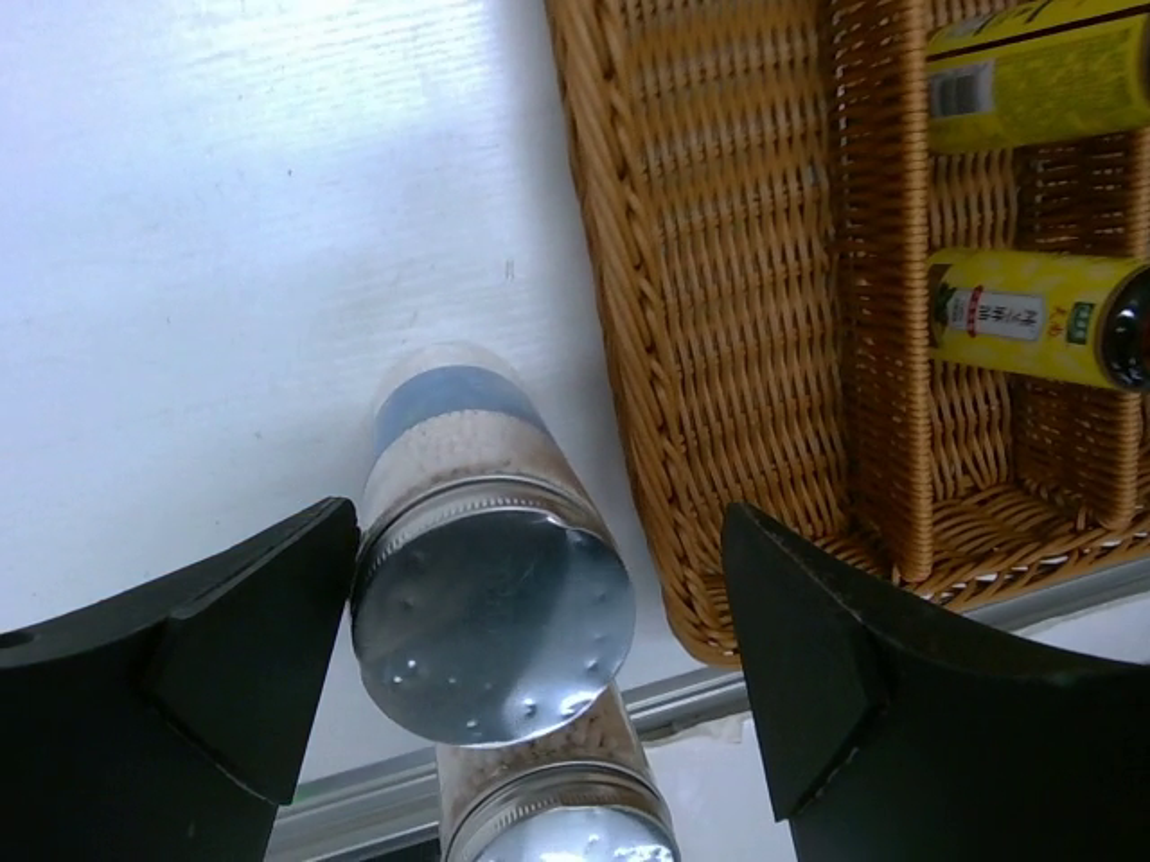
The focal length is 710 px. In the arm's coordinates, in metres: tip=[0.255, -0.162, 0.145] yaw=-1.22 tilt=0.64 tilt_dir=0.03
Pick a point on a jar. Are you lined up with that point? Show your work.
Jar: at (493, 600)
Spot straight below the gripper: (536, 517)
Error right in the picture ≈ -0.012 m
Error up in the picture ≈ -0.007 m
Picture right, in the arm's axes = (cos(yaw), sin(yaw)) = (cos(-1.22), sin(-1.22)) = (0.344, -0.939)
Picture up, in the arm's axes = (-sin(yaw), cos(yaw)) = (0.939, 0.344)
Move = error right × picture right + error up × picture up = -0.012 × (0.344, -0.939) + (-0.007) × (0.939, 0.344) = (-0.011, 0.009) m
Goal = tip + move = (0.255, -0.162) + (-0.011, 0.009) = (0.244, -0.153) m
Length of the move = √((-0.011)² + 0.009²) = 0.014 m
Lined up (within 0.02 m)? 0.014 < 0.02, so yes
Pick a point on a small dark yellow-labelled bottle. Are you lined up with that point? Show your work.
Small dark yellow-labelled bottle: at (1025, 313)
Spot straight below the gripper: (536, 517)
Error right in the picture ≈ 0.166 m
Error up in the picture ≈ 0.033 m
Picture right, in the arm's axes = (cos(yaw), sin(yaw)) = (cos(-1.22), sin(-1.22)) = (0.344, -0.939)
Picture up, in the arm's axes = (-sin(yaw), cos(yaw)) = (0.939, 0.344)
Move = error right × picture right + error up × picture up = 0.166 × (0.344, -0.939) + 0.033 × (0.939, 0.344) = (0.088, -0.145) m
Goal = tip + move = (0.255, -0.162) + (0.088, -0.145) = (0.343, -0.307) m
Length of the move = √(0.088² + (-0.145)²) = 0.170 m
Lined up (within 0.02 m)? 0.170 ≥ 0.02, so no
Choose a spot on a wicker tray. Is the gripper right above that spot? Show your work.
Wicker tray: at (768, 202)
Spot straight below the gripper: (536, 517)
Error right in the picture ≈ 0.115 m
Error up in the picture ≈ 0.069 m
Picture right, in the arm's axes = (cos(yaw), sin(yaw)) = (cos(-1.22), sin(-1.22)) = (0.344, -0.939)
Picture up, in the arm's axes = (-sin(yaw), cos(yaw)) = (0.939, 0.344)
Move = error right × picture right + error up × picture up = 0.115 × (0.344, -0.939) + 0.069 × (0.939, 0.344) = (0.104, -0.084) m
Goal = tip + move = (0.255, -0.162) + (0.104, -0.084) = (0.359, -0.246) m
Length of the move = √(0.104² + (-0.084)²) = 0.134 m
Lined up (within 0.02 m)? 0.134 ≥ 0.02, so no
